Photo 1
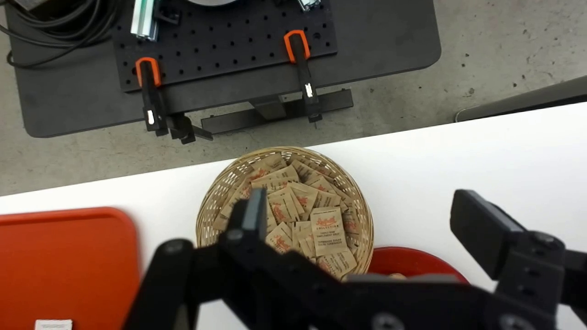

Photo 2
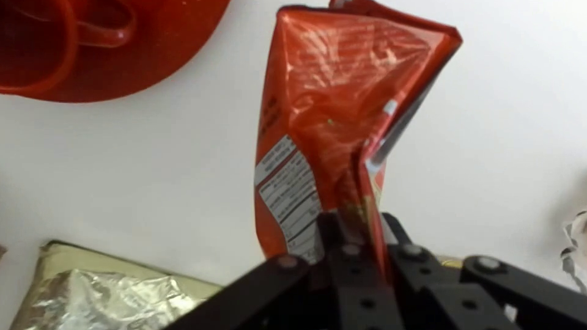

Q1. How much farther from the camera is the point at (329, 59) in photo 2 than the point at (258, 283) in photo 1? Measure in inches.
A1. 2.6

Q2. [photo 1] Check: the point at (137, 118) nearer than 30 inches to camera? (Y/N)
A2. Y

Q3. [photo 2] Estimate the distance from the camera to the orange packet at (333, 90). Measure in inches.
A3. 6.3

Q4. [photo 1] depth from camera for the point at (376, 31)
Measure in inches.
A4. 18.4

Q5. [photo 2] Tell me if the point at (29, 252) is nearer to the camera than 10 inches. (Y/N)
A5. N

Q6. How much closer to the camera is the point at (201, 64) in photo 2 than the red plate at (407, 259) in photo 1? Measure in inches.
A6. 5.5

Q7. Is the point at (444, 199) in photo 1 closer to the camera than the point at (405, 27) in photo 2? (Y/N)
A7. N

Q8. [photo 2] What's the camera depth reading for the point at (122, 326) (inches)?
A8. 17.1

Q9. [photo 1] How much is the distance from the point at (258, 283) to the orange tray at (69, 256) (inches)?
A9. 20.9

